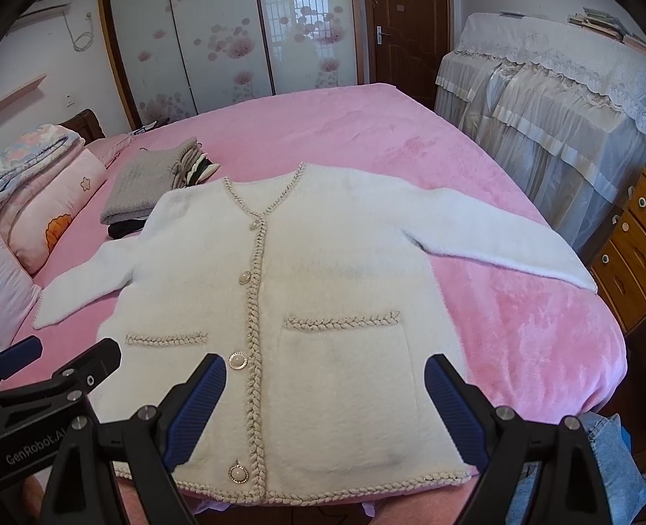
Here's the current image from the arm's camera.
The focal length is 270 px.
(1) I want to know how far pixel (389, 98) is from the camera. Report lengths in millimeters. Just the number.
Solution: 1065
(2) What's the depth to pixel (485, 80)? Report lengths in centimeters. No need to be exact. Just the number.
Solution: 100
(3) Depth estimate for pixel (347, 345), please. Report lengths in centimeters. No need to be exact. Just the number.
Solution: 30
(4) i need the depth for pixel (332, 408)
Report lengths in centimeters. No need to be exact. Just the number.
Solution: 25
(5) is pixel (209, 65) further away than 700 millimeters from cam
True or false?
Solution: True.
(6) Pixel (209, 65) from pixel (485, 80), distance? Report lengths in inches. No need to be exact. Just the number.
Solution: 78
